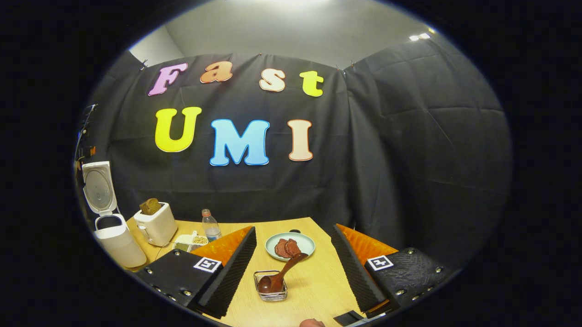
Give me the range from the camera to the point at (313, 139).
A) 27.1 in B) 39.4 in C) 57.5 in
B
Give me the range from the camera to the point at (322, 213).
A) 39.5 in B) 57.1 in
A
Give me the range from the camera to the point at (382, 168).
A) 17.2 in B) 30.9 in
B
Give me the range from the camera to the point at (284, 164).
A) 23.8 in B) 15.4 in C) 9.9 in D) 36.9 in
D
Give me the range from the camera to the point at (293, 169).
A) 17.4 in B) 37.5 in
B
Give me the range from the camera to the point at (297, 110).
A) 17.7 in B) 83.0 in C) 38.4 in D) 8.2 in
C
